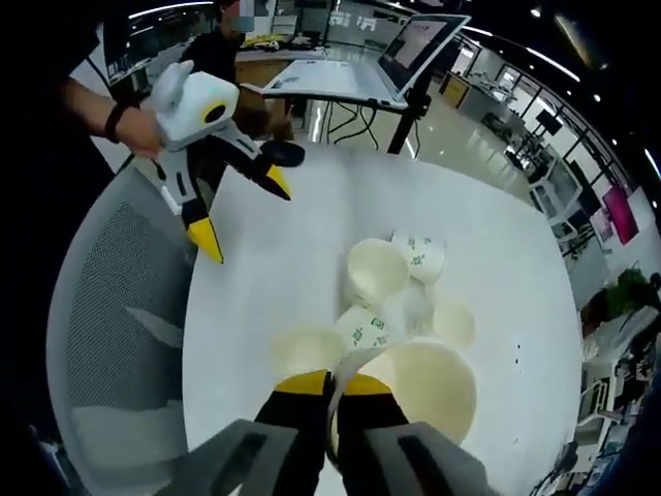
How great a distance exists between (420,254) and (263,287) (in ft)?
0.73

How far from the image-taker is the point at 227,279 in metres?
0.28

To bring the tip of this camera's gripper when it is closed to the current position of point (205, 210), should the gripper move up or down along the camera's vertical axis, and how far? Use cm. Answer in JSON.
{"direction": "up", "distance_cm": 10.5}

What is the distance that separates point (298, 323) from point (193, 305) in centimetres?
15.3

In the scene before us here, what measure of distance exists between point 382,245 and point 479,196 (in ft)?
1.49

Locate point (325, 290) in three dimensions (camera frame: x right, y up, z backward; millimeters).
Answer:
(-10, -40, -299)

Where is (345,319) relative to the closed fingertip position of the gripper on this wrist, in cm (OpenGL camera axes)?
(0.3, -1.0, -11.0)

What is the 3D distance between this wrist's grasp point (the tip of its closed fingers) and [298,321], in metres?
0.16

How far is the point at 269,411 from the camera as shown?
0.221 feet

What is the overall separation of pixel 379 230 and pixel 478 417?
39.5cm

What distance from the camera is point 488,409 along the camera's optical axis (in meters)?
0.25

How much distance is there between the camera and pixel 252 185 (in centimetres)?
35.8

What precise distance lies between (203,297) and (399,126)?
59.0cm

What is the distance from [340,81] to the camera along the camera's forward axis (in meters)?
0.33

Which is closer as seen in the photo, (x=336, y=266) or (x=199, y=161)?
(x=199, y=161)

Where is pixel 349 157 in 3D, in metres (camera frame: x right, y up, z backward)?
(0.037, 0.231, -0.436)

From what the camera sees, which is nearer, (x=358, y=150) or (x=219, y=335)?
(x=219, y=335)

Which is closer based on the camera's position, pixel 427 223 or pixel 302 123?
pixel 427 223

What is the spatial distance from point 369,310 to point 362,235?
0.14m

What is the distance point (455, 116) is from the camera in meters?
2.73

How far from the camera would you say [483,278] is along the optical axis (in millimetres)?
364

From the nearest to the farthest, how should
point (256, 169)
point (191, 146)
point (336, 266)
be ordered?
1. point (191, 146)
2. point (256, 169)
3. point (336, 266)

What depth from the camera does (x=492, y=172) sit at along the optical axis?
205.7 centimetres

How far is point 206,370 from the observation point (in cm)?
22.1

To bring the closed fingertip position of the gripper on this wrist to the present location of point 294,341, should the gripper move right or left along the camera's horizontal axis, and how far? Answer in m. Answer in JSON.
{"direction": "left", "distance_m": 0.060}

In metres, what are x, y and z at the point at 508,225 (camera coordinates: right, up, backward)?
(0.512, 0.107, -0.469)

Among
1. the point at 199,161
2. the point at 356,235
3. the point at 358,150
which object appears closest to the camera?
the point at 199,161
